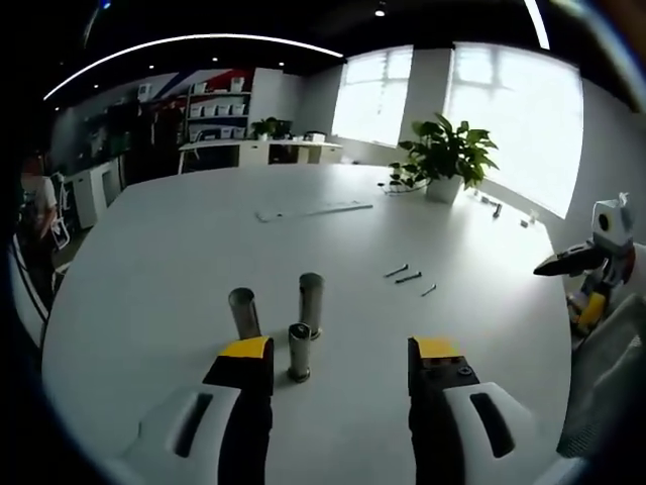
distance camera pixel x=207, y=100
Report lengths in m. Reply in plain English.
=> Pixel x=207, y=100 is at a depth of 3.281m.
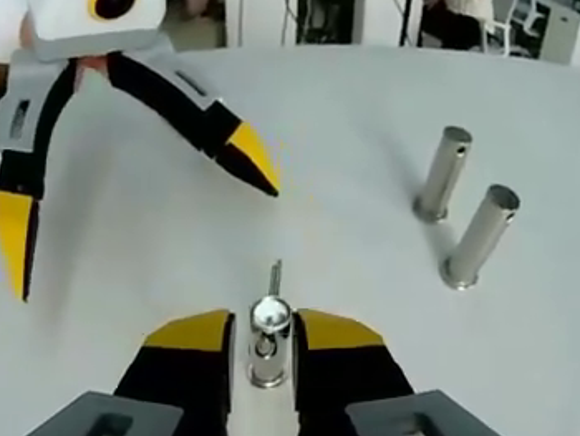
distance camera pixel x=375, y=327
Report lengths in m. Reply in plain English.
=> Pixel x=375, y=327 is at a depth of 0.175m.
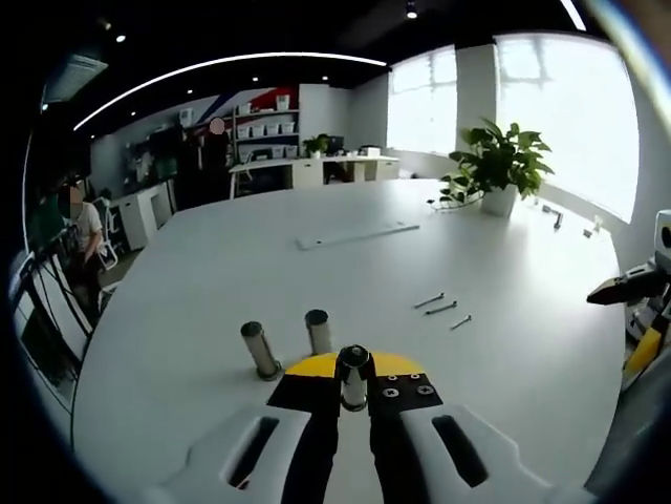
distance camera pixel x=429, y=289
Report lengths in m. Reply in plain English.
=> Pixel x=429, y=289 is at a depth of 0.313m.
